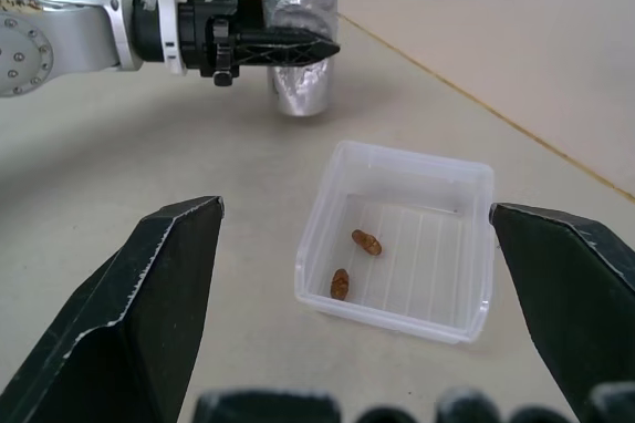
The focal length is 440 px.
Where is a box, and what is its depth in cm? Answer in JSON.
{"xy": [401, 244], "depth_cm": 28.2}
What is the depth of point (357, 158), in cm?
29.6
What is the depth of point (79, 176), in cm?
32.3
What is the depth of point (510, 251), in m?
0.095
